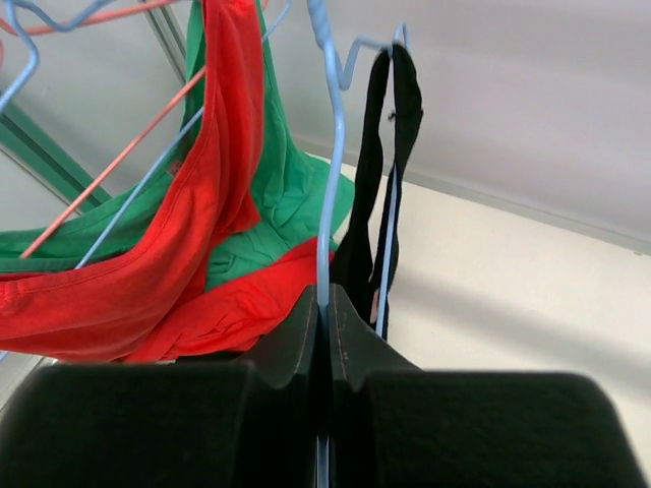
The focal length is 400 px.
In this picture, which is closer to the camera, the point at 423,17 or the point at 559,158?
the point at 423,17

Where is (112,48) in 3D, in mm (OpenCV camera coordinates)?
(-307, -288, 563)

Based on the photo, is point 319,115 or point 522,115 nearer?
point 522,115

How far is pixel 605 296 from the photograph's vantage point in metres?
0.515

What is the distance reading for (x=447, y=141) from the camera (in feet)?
1.881

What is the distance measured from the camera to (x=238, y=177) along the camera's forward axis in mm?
422

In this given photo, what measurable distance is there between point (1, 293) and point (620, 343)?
0.619 m

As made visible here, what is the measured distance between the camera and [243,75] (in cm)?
33.4

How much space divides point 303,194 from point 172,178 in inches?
10.18

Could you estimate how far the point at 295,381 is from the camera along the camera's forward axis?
0.211 feet

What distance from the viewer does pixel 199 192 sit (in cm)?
36.4

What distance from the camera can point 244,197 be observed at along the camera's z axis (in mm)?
492

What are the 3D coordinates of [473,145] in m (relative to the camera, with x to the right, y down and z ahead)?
(0.207, -0.146, 0.557)

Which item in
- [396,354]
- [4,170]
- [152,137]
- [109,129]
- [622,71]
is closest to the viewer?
[396,354]

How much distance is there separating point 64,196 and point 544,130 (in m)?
0.583

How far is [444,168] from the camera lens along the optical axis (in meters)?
0.621

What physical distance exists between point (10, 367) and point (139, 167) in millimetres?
354
